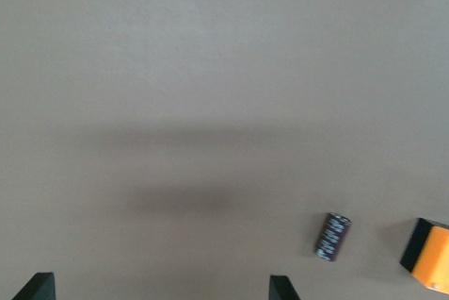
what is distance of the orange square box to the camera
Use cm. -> 46.4
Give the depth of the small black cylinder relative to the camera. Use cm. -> 48.9
